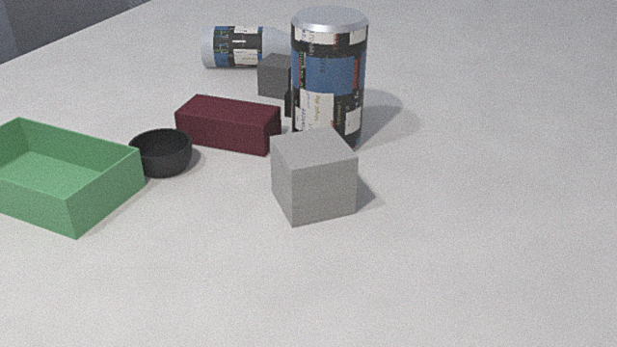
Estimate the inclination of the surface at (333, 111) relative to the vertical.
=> 0°
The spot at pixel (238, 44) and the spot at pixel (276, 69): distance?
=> 3.5 in
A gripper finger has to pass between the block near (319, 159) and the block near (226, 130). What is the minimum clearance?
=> 2.1 in
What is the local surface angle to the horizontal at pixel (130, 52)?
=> 0°
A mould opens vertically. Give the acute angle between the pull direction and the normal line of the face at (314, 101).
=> 90°
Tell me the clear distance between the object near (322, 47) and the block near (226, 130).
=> 0.4 in
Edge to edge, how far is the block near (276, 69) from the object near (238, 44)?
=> 1.1 in
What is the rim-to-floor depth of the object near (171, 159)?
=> 0.7 in
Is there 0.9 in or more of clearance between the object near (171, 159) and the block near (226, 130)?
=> No
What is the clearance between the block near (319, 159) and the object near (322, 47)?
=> 1.3 in
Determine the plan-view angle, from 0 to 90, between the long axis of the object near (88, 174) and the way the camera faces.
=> 66°
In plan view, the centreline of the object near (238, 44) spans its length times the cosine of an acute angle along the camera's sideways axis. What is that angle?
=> 1°
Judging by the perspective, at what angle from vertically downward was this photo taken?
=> 57°
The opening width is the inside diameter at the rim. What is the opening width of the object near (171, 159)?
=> 1.9 in
